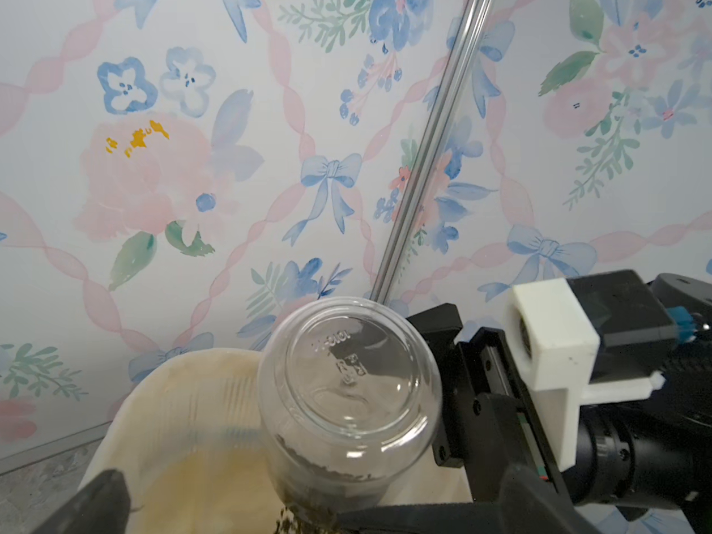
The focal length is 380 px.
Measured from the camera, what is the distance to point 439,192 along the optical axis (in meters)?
0.834

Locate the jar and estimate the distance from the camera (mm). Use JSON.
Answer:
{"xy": [348, 387], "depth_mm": 157}

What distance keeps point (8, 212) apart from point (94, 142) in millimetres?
114

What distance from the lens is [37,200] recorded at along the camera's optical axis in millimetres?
384

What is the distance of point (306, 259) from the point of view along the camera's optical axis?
0.730 metres

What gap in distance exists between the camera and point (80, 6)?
0.348 m

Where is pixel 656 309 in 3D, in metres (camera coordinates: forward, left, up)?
(0.142, -0.101, -0.014)

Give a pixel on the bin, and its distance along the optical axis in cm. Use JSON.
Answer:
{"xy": [184, 393], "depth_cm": 29.8}

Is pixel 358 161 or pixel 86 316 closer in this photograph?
pixel 86 316

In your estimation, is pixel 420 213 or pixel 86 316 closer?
pixel 86 316

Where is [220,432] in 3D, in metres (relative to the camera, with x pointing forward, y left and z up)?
(0.338, 0.126, -0.143)

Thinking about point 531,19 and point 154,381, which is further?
point 531,19

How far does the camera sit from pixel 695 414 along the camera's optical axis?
0.202 m

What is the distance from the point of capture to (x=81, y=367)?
0.498 metres

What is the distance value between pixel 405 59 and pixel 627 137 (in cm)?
36.2

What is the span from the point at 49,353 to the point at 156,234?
199 mm

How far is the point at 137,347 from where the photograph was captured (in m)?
0.550

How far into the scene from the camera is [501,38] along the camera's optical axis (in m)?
0.719

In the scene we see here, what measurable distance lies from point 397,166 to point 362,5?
0.291 metres
